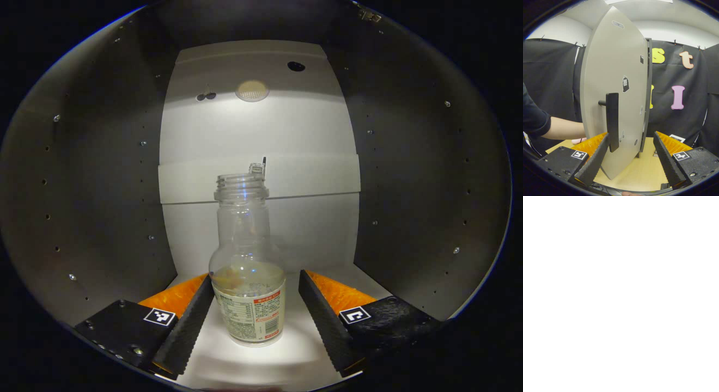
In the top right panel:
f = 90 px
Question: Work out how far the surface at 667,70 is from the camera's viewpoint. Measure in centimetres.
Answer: 82.5

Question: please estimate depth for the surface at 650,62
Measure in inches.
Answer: 15.8

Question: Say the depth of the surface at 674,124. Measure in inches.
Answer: 32.6

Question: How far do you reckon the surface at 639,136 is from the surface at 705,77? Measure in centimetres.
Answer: 105.2

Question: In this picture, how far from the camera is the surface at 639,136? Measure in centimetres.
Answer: 41.9

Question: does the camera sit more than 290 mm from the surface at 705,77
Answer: Yes

